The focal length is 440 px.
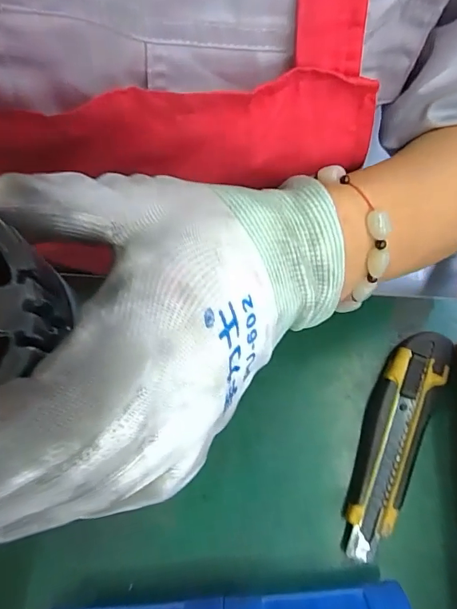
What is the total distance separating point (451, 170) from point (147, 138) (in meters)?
0.161

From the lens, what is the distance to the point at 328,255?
16.4 cm

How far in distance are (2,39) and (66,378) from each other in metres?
0.149

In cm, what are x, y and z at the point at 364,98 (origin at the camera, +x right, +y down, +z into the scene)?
(5.2, -7.9, 17.0)

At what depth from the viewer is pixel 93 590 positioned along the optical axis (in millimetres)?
288

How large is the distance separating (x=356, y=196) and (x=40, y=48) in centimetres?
14.0

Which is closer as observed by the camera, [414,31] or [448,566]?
[414,31]

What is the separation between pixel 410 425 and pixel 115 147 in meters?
0.258

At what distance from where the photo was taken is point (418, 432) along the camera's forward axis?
0.981 feet

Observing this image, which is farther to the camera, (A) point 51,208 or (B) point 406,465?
(B) point 406,465

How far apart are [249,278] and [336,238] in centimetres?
4.6

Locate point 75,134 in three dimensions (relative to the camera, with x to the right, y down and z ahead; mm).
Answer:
(-60, -67, 175)

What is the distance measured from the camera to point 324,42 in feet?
0.519

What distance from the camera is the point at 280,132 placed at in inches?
7.04

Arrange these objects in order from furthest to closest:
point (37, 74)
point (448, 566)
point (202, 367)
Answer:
point (448, 566) → point (37, 74) → point (202, 367)

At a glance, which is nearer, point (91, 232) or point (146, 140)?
point (91, 232)

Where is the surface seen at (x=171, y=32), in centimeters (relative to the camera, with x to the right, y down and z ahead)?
(-2.1, -10.0, 16.2)

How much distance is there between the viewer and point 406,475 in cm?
29.0

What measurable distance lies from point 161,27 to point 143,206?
7.2 centimetres

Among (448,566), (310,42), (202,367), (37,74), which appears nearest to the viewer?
(202,367)

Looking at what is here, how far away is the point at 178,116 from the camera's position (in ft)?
0.556

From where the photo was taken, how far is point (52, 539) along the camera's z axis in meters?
0.298

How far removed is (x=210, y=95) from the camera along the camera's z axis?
163 mm
